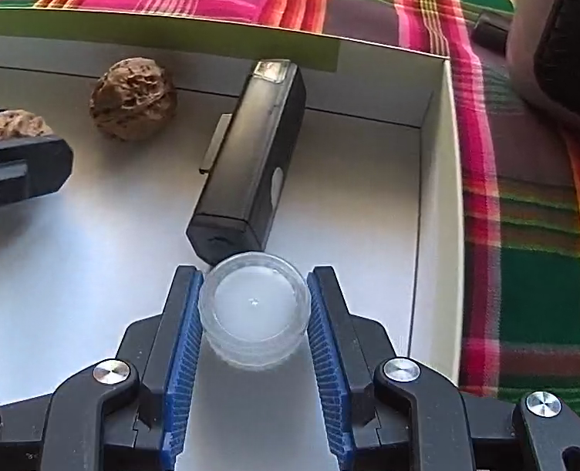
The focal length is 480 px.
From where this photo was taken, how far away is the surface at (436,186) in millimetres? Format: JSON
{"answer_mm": 138}
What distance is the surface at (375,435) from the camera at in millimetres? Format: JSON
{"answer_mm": 73}
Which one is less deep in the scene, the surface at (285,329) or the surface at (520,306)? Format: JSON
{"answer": "surface at (285,329)"}
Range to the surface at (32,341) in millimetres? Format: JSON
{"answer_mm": 124}
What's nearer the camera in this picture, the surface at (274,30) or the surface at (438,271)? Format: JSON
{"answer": "surface at (438,271)"}
